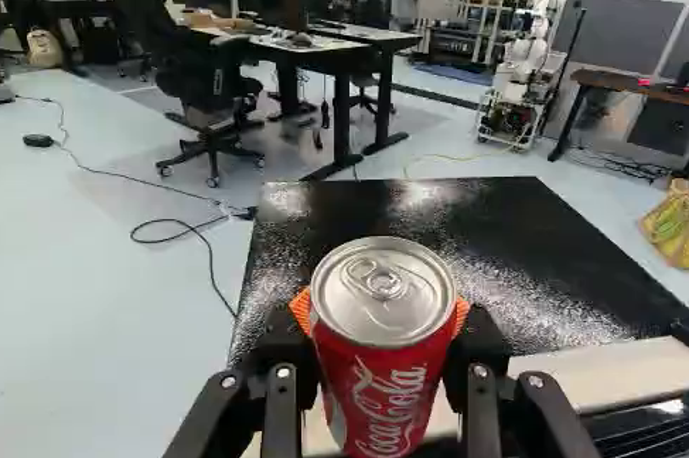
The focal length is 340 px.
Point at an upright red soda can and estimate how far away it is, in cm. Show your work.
Pixel: (389, 397)
Opposite edges: (316, 349), (446, 349)
Size in pixels = 446 − 316 = 130 px
Real size ≈ 5.1 cm
Depth = focal length × real size ÷ size in pixels = 340 × 5.1 ÷ 130 = 13.3 cm
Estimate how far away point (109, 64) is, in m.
4.26
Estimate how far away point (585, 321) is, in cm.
33.9
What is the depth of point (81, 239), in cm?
154.1
